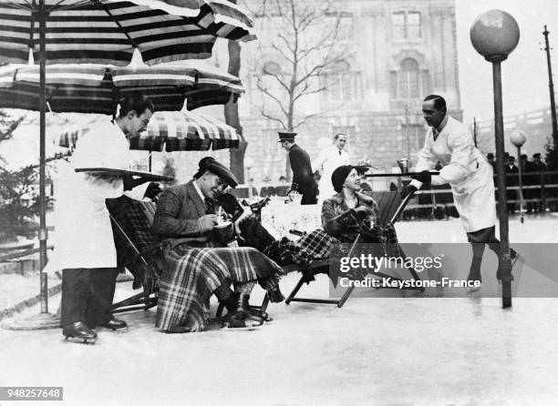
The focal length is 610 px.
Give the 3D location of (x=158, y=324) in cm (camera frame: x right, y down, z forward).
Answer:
(-63, 63, 320)

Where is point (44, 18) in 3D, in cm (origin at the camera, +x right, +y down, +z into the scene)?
(-134, -106, 351)

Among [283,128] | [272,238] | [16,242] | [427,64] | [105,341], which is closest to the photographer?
[105,341]

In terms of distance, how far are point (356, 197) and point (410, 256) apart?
55 cm

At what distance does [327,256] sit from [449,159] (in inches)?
47.5

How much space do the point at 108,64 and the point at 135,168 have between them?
107 cm

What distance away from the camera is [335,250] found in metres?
3.84

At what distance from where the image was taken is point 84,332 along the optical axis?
296 cm

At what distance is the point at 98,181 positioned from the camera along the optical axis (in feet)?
10.4

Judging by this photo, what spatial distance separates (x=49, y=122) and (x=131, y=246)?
7.39 ft

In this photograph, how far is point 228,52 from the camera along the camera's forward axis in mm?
10016

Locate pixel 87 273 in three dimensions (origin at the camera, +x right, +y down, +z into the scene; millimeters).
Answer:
(-997, 367, 3189)

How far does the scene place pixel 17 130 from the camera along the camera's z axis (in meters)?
4.15

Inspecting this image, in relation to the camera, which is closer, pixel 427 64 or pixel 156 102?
pixel 156 102

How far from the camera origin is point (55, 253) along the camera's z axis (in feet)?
10.3

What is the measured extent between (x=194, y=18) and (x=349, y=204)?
152 cm

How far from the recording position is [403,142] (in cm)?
1080

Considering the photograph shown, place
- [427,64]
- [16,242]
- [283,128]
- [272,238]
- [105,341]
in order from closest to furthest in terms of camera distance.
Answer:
[105,341] → [272,238] → [16,242] → [427,64] → [283,128]

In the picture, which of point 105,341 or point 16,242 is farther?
point 16,242

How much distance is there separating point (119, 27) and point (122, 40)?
103 millimetres

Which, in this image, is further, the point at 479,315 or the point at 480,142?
the point at 480,142

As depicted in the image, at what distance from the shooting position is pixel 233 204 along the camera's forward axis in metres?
3.77

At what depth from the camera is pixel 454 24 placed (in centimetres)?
428
